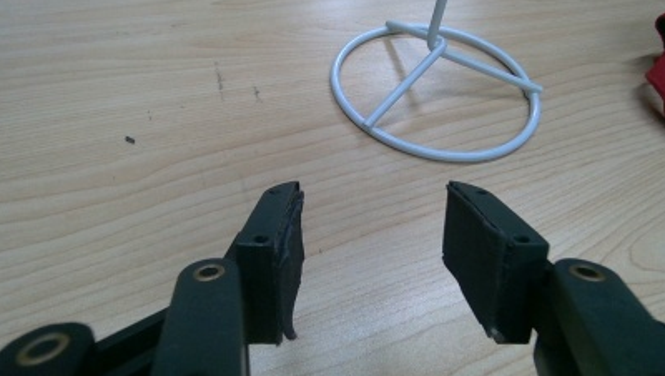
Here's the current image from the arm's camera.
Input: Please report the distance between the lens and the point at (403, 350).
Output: ~14.2 cm.
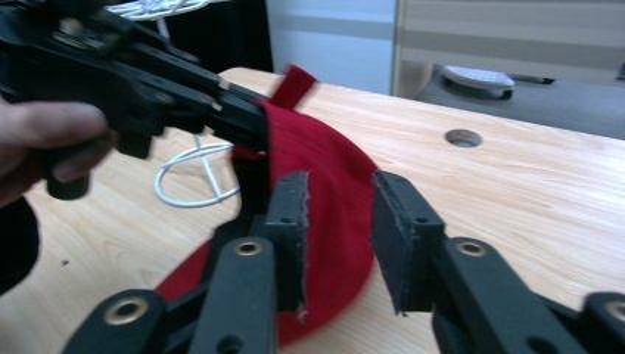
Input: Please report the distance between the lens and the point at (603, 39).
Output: ~103.6 cm.
